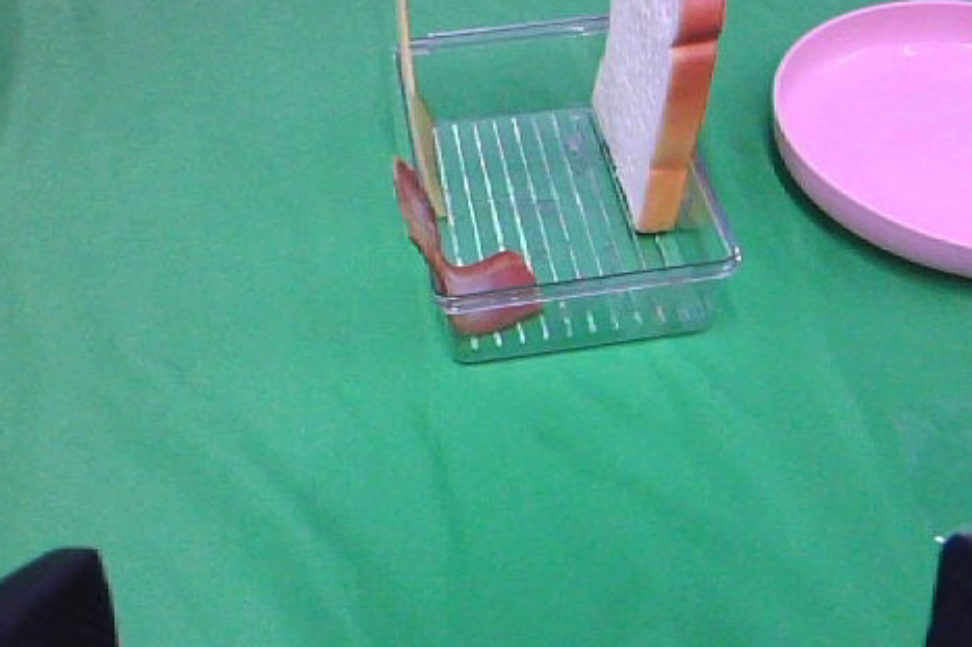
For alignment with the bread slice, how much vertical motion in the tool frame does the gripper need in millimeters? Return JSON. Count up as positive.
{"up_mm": 52}
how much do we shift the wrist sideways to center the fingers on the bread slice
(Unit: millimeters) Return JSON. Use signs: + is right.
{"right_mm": 67}
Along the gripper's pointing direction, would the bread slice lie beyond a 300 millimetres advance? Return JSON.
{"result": true}
